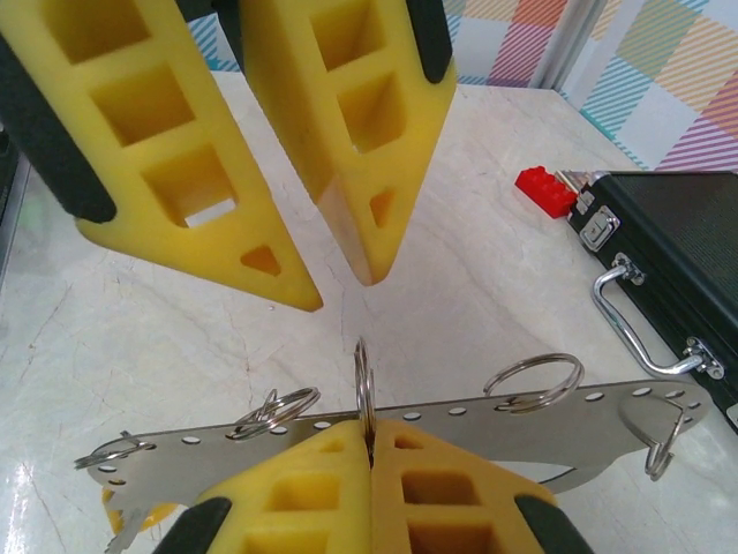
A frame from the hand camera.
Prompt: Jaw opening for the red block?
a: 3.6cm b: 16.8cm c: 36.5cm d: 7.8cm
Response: a: 3.6cm

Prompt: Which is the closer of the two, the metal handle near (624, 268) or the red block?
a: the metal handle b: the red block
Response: a: the metal handle

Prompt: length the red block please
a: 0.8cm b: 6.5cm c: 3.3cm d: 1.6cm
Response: b: 6.5cm

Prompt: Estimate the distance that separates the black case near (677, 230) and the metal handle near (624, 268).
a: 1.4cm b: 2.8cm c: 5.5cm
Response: c: 5.5cm

